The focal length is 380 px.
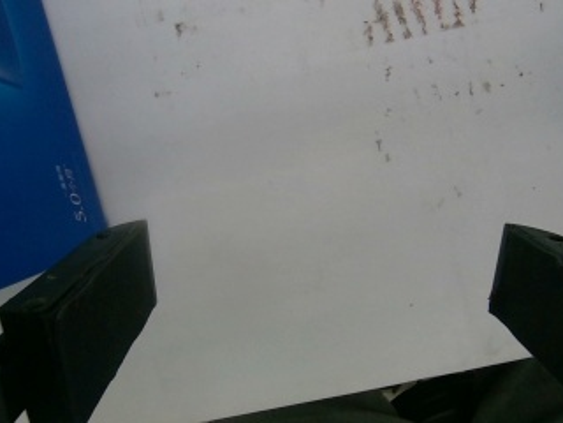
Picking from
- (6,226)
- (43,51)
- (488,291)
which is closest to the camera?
(6,226)

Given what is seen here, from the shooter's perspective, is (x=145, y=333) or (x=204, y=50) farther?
(x=145, y=333)

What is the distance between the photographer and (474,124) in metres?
0.242

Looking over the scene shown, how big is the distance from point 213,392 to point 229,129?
0.178m

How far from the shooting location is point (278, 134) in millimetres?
243

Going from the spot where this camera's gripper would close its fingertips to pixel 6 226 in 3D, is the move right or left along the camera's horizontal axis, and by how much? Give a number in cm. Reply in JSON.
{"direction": "left", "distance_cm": 12.8}

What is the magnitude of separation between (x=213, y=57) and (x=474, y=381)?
0.464 metres

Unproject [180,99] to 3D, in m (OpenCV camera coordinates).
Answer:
(-0.064, -0.071, 0.241)

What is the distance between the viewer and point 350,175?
246 millimetres

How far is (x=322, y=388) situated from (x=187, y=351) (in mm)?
97

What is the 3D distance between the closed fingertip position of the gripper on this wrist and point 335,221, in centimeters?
13.8

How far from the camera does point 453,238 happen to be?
0.250 metres

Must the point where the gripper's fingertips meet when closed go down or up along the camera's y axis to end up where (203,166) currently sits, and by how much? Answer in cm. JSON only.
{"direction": "up", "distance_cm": 3.6}

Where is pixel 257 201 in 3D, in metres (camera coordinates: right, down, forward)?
(-0.015, -0.006, 0.248)

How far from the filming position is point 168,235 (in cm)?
25.1

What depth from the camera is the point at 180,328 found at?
10.17 inches

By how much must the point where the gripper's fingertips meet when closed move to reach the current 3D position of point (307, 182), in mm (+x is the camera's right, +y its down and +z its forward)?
(6, -26, 133)

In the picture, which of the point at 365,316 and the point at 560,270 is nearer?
the point at 560,270

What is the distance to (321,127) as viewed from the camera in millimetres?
243

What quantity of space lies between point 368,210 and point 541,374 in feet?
0.977

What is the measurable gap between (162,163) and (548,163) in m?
0.249

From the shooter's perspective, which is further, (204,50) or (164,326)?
(164,326)

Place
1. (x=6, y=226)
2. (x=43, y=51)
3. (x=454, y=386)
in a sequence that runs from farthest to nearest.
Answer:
(x=454, y=386) → (x=43, y=51) → (x=6, y=226)

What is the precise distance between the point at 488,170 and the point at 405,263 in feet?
0.263

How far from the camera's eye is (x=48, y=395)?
0.063m

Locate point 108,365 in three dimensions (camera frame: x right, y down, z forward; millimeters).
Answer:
(-35, 31, 76)

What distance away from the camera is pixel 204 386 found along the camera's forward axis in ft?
0.863
